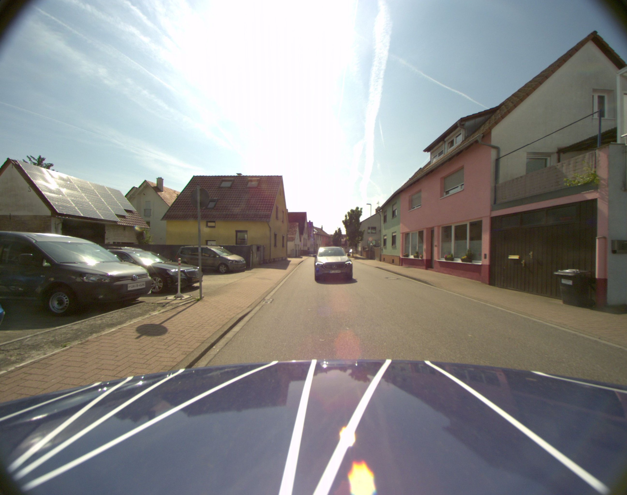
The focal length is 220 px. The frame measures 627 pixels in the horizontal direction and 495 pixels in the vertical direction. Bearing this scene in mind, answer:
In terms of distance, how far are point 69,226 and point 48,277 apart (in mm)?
19383

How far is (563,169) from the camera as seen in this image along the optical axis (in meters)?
6.40

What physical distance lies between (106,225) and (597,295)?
99.4 feet

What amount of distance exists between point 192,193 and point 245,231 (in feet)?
43.3

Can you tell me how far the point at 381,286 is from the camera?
29.6 feet

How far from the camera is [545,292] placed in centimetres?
680

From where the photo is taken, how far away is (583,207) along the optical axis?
588 centimetres

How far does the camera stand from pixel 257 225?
61.7ft

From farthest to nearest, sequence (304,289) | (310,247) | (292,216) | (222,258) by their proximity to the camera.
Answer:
1. (310,247)
2. (292,216)
3. (222,258)
4. (304,289)

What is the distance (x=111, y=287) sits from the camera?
4.78 metres

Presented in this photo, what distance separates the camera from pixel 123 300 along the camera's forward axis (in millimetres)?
5067

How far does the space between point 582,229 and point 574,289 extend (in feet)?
5.54

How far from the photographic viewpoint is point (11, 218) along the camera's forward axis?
15.5 metres

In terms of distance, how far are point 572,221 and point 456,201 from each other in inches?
195

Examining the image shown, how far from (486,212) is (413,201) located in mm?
7446

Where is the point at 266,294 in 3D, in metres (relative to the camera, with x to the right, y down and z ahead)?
(-1.81, 1.64, 8.20)

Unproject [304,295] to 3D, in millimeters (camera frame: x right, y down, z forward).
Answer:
(-356, 1625, 7845)

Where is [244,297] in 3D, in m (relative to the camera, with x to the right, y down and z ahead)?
(-2.38, 1.61, 7.44)

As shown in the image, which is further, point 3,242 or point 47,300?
point 3,242

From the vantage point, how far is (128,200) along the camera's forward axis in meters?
30.3

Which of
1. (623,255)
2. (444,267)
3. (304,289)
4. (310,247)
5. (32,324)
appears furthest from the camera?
(310,247)

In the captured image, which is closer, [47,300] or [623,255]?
[47,300]

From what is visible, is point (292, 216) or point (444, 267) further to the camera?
point (292, 216)
